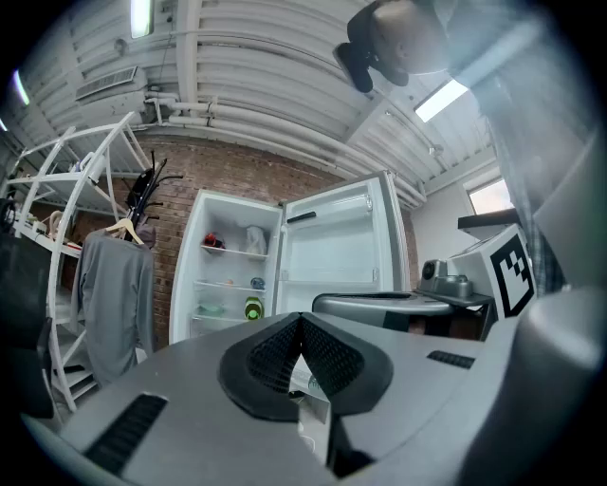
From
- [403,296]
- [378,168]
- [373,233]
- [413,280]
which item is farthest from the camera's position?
[413,280]

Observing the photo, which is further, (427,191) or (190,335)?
(427,191)

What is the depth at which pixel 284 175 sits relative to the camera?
154.6 cm

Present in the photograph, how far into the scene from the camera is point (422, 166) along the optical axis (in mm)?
1838

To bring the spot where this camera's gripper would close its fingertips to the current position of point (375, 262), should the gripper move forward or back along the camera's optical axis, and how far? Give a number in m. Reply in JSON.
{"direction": "forward", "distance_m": 0.278}

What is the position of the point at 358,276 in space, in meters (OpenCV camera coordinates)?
(0.169, 0.105, 0.407)

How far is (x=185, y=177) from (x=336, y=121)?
5.913 feet

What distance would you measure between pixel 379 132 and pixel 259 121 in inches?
59.41

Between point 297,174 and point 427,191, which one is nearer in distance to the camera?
point 297,174

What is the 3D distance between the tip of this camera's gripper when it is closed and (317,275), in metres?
0.394

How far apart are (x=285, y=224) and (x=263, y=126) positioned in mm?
1380

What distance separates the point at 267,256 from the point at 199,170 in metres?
1.187

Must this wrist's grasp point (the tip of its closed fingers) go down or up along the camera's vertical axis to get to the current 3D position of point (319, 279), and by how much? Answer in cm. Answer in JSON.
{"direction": "down", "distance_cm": 7.8}

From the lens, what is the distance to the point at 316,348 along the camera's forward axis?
8.0 cm

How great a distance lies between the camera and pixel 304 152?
1.530 meters

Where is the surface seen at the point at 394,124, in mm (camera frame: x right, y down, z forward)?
(1175, -1494, 1330)

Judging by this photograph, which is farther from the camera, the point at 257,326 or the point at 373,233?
the point at 373,233

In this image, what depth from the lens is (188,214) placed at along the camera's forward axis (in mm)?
1056

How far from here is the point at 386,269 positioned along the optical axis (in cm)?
36.3

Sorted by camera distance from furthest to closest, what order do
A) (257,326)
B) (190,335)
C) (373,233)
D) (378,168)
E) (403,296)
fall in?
(378,168)
(190,335)
(373,233)
(403,296)
(257,326)

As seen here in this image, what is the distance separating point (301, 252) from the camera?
22.64 inches

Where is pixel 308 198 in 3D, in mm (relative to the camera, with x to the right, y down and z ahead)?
(30, -192, 621)

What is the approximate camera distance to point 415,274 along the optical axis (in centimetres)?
212.9

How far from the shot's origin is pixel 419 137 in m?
1.385

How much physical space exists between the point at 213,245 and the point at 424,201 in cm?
324.3

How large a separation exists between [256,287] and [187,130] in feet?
6.290

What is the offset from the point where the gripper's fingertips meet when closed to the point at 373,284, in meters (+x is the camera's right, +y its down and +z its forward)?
(0.193, 0.067, 0.260)
